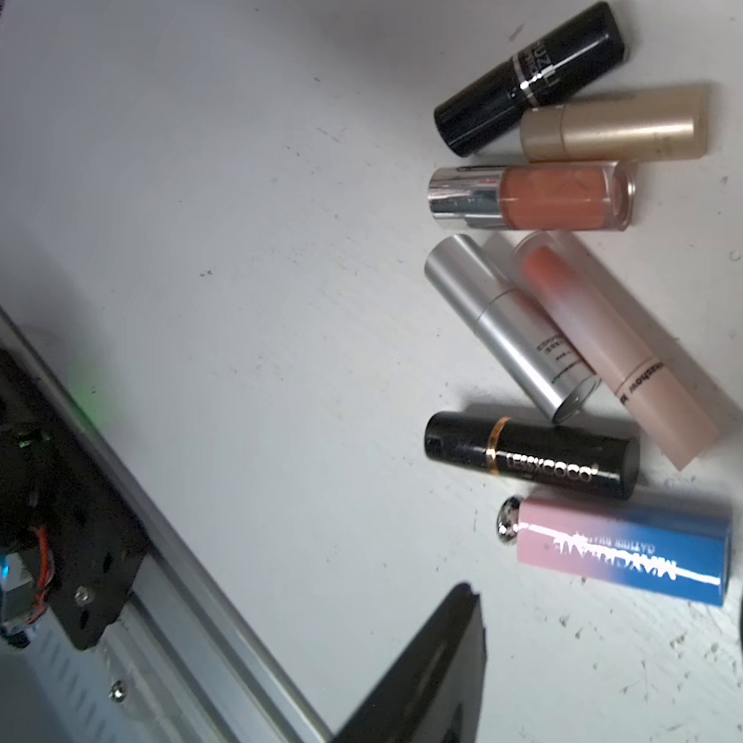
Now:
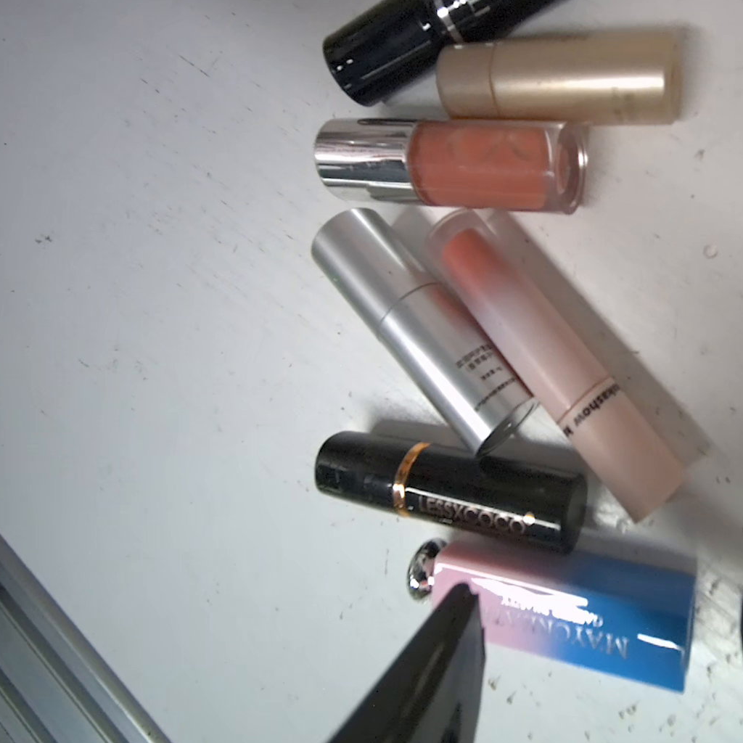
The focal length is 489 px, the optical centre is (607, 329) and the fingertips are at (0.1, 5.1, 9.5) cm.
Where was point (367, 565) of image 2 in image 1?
[459, 523]
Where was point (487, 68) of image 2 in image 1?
[559, 124]
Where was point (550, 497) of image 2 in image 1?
[609, 454]
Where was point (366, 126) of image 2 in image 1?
[463, 172]
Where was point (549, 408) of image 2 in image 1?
[608, 382]
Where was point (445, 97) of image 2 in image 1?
[526, 147]
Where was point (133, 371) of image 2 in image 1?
[273, 373]
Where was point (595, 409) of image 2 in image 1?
[645, 380]
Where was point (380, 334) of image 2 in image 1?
[476, 330]
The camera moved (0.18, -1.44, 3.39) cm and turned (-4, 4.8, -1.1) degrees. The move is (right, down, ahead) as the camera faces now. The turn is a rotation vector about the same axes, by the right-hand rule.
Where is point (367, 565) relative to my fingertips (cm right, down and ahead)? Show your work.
Same point in image 1: (459, 523)
Lens distortion: small
Corrected for the turn = (459, 523) rotated by (4, -4.8, 1.1) degrees = (414, 486)
Disparity in y = 486 - 565 = -79 px
Pixels from centre = 486 - 329 = 157 px
Depth = (focal length * move down - pixels from centre * move ahead) / disparity = (489 * (-1.44) - 157 * 3.39) / (-79) = (-704.16 - 532.23) / (-79) = -1236.39 / (-79) = 15.7 cm
Right of the camera: about -7.7 cm
Down from the camera: about 7.1 cm
Offset = (right, down, depth) - fingertips = (-7.7, 7.1, 15.7) - (0.1, 5.1, 9.5) = (-7.8, 2.0, 6.2) cm
Would closing now pinch that exact spot? no
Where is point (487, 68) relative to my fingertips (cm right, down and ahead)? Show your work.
Same point in image 1: (559, 124)
Lens distortion: small
Corrected for the turn = (559, 124) rotated by (4, -4.8, 1.1) degrees = (519, 79)
Disparity in x = 519 - 487 = 32 px
Pixels from centre = 519 - 607 = -88 px
Depth = (focal length * move right - pixels from centre * move ahead) / disparity = (489 * 0.18 - (-88) * 3.39) / 32 = (88.02 - (-298.32)) / 32 = 386.34 / 32 = 12.1 cm
Right of the camera: about -3.0 cm
Down from the camera: about -6.0 cm
Offset = (right, down, depth) - fingertips = (-3.0, -6.0, 12.1) - (0.1, 5.1, 9.5) = (-3.1, -11.1, 2.6) cm
Would closing now pinch that exact spot? no
